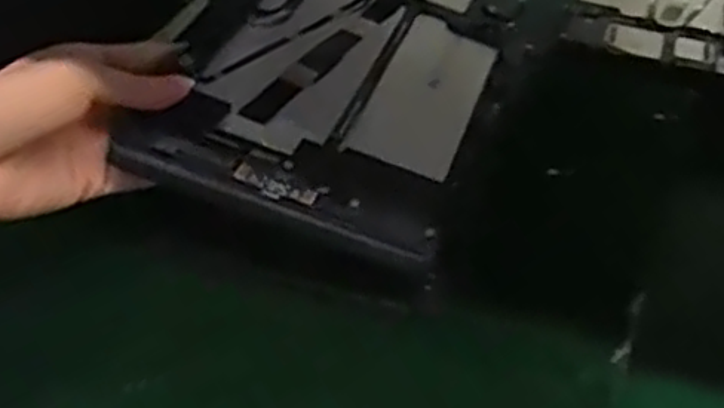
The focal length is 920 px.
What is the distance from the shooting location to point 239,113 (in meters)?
0.459

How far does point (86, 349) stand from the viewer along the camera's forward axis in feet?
1.437

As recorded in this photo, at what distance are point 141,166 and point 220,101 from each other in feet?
0.160

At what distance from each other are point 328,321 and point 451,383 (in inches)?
2.54

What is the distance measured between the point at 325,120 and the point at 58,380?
0.164 meters

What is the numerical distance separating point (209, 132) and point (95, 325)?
0.100 m

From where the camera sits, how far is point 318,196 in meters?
0.426

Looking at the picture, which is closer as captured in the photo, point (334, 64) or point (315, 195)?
point (315, 195)

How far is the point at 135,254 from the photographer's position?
451mm

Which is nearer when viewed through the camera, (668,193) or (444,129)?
(444,129)

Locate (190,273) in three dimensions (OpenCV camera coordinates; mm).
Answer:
(-78, 32, 451)

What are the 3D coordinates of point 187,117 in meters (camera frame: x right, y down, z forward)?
(-0.080, -0.041, 0.450)

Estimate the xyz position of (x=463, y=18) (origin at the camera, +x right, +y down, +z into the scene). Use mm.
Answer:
(61, -112, 552)

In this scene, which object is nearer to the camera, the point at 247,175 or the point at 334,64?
the point at 247,175

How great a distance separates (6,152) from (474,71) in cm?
23.9

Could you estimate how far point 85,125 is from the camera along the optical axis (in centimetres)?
43.4

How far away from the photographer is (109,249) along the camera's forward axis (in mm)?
450

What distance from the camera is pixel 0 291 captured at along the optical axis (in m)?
0.439

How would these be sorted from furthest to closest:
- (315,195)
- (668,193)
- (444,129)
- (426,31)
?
(668,193) > (426,31) > (444,129) > (315,195)

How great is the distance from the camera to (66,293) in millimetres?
444

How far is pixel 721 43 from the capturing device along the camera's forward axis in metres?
0.655

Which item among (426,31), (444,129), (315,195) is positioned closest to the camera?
(315,195)

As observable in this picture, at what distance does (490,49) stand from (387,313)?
0.179 metres
